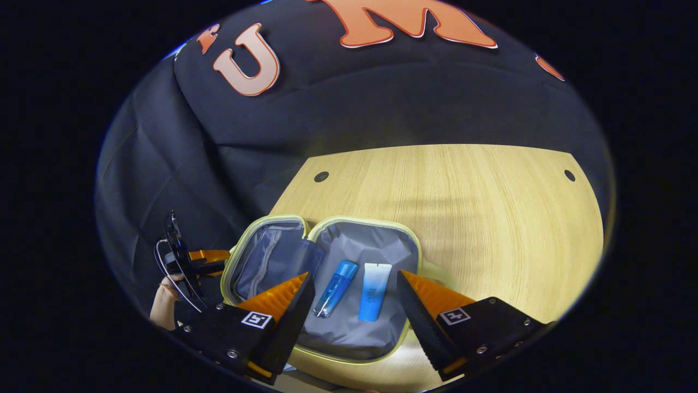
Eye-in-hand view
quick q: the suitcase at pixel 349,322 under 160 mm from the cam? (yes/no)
No.
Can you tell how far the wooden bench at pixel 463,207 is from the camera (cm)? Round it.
Looks like 33 cm.
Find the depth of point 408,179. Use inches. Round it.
Maybe 18 in.
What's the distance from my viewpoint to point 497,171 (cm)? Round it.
It's roughly 34 cm from the lens.
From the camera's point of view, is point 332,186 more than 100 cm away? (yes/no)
No.
